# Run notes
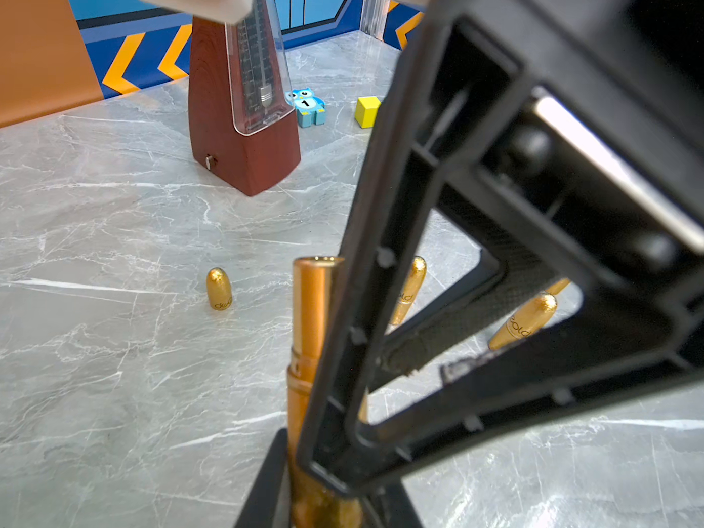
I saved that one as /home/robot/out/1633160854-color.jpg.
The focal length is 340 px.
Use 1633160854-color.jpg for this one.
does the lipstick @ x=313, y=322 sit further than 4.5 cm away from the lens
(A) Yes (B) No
A
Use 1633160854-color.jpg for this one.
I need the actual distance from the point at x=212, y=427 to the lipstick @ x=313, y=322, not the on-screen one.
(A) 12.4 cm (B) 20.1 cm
B
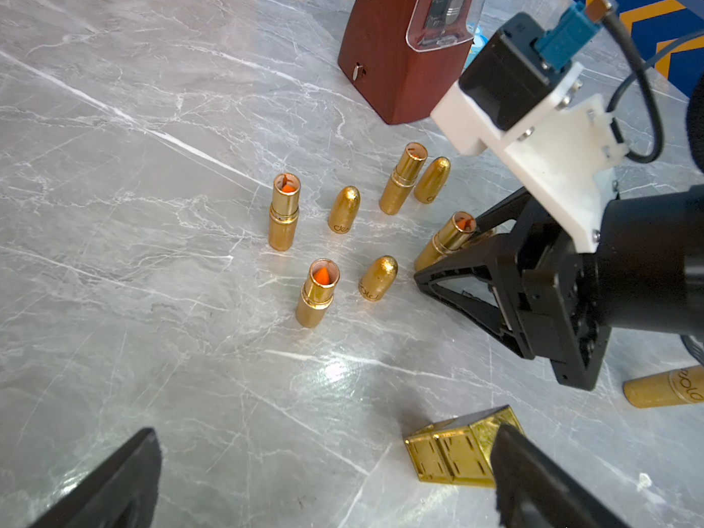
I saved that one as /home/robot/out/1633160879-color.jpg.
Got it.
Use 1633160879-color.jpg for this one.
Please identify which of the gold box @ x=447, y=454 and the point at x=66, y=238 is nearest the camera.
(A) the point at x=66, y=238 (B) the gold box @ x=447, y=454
B
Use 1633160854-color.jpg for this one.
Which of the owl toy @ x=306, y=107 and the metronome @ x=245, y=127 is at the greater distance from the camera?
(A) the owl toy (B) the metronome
A
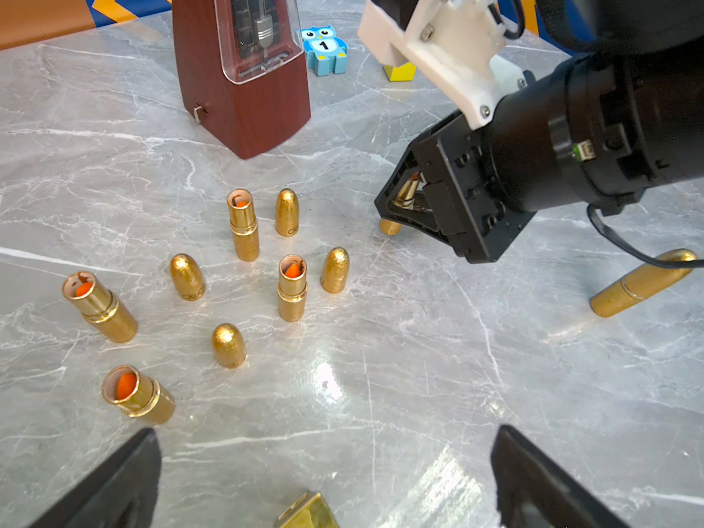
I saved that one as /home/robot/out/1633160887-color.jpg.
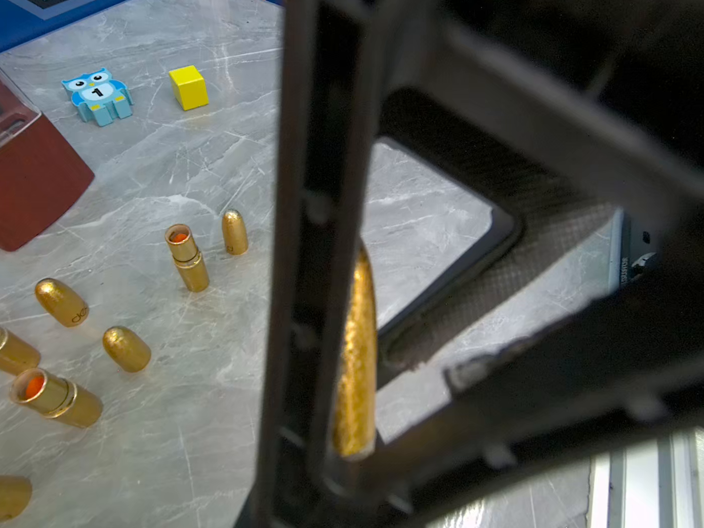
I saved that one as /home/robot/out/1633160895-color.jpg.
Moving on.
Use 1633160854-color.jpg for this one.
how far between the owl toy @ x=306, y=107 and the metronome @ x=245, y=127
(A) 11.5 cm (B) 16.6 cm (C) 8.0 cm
B
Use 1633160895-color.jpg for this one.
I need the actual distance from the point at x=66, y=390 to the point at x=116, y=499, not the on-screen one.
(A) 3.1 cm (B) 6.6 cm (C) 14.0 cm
B
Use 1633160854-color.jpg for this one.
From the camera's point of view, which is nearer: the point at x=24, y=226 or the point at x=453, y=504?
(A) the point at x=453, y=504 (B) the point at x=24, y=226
A
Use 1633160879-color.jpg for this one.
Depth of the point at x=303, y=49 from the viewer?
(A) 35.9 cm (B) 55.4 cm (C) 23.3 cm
A
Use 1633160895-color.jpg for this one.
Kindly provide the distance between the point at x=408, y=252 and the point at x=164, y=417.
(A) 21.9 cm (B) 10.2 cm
A
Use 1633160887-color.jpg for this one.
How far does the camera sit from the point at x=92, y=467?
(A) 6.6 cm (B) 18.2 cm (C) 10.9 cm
B
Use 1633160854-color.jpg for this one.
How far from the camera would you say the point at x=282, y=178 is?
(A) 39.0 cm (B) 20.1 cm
A
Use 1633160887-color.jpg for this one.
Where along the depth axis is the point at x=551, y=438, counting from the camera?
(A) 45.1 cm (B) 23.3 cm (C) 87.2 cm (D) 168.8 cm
B
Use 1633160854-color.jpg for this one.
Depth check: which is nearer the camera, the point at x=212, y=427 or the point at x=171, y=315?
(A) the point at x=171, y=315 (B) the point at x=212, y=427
B
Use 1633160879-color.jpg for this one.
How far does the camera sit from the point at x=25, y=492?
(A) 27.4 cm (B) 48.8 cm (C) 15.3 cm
C
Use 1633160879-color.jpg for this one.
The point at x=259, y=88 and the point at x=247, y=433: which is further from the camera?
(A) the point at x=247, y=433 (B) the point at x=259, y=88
B
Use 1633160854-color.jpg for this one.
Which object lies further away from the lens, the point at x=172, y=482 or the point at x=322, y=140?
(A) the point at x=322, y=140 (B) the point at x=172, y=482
A
